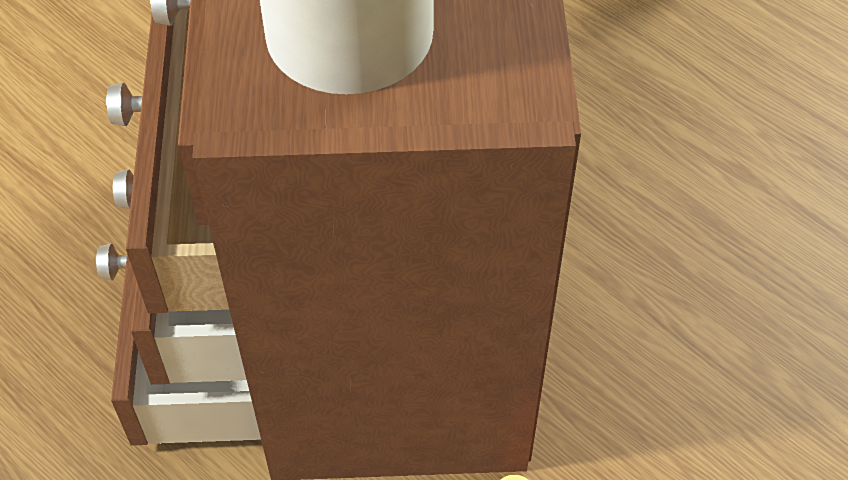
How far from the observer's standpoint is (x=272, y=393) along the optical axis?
2.680ft

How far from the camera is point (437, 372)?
0.802 metres

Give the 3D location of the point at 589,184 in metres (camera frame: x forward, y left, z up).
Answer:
(1.074, -0.137, 0.046)

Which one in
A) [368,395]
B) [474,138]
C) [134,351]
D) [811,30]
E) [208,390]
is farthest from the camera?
[811,30]

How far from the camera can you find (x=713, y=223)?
3.448ft

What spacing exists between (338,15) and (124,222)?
510 millimetres

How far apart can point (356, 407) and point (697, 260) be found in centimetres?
33.7

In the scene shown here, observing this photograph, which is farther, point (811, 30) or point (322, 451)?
point (811, 30)

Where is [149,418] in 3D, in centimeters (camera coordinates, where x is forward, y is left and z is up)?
(89.4, 18.9, -12.3)

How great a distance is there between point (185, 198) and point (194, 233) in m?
0.022

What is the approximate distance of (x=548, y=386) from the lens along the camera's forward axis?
38.11 inches

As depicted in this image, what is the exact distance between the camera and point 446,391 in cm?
82.4

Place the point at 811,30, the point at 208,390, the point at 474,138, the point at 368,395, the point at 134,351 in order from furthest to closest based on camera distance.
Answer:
the point at 811,30 > the point at 208,390 > the point at 134,351 > the point at 368,395 > the point at 474,138

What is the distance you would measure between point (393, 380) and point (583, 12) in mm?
505

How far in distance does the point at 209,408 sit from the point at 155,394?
0.038 m

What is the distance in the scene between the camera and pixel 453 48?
0.657m

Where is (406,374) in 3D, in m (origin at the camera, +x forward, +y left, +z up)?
(0.803, 0.011, -0.083)

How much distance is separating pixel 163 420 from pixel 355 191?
32.7 centimetres

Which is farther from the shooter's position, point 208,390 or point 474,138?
point 208,390

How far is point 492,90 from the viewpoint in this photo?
25.26 inches

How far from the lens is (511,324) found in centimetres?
75.8

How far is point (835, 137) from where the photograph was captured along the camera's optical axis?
110.1 cm

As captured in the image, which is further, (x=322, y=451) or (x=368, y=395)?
(x=322, y=451)
